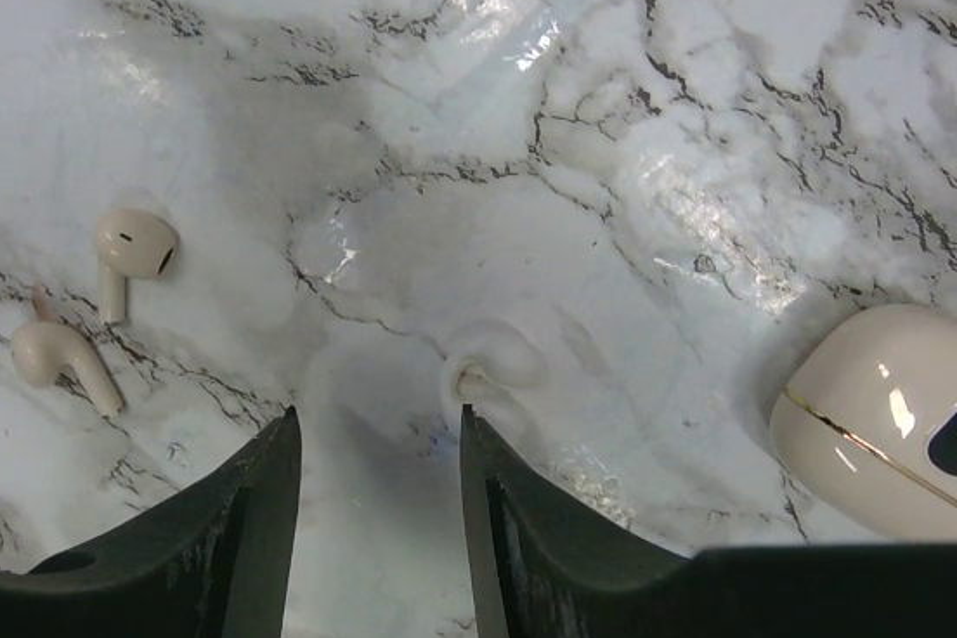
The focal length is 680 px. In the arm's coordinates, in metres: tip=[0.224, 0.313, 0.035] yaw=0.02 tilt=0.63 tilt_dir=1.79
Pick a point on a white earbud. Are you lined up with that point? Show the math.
White earbud: pixel (45, 349)
Spot straight below the gripper: (394, 403)
Gap right in the picture ~ -0.086 m
Gap up in the picture ~ 0.015 m
Picture right, in the arm's axes = (cos(yaw), sin(yaw)) = (cos(0.02), sin(0.02)) = (1.000, 0.020)
Picture up, in the arm's axes = (-sin(yaw), cos(yaw)) = (-0.020, 1.000)
Move = gap right * picture right + gap up * picture up = -0.086 * (1.000, 0.020) + 0.015 * (-0.020, 1.000) = (-0.086, 0.013) m
Goal = tip + move = (0.224, 0.313) + (-0.086, 0.013) = (0.138, 0.326) m
Distance to move = sqrt((-0.086)**2 + 0.013**2) = 0.087 m
Lined up (within 0.02 m)? 0.087 >= 0.02, so no
